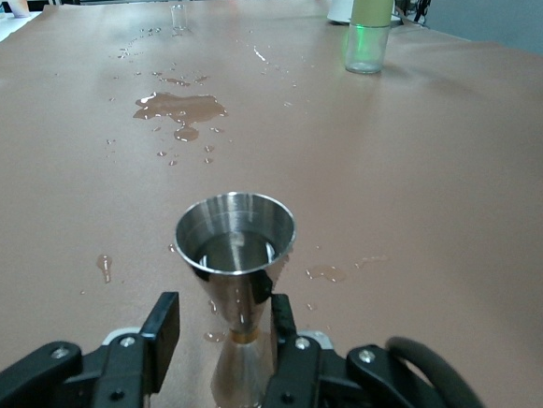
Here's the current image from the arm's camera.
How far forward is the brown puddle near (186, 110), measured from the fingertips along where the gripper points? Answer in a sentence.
The approach depth from the fingertips to the brown puddle near (186, 110) is about 397 mm.
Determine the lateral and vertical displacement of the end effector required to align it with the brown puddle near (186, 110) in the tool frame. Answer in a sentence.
Relative to where the gripper currently aims, the brown puddle near (186, 110) lies 82 mm left and 143 mm up.
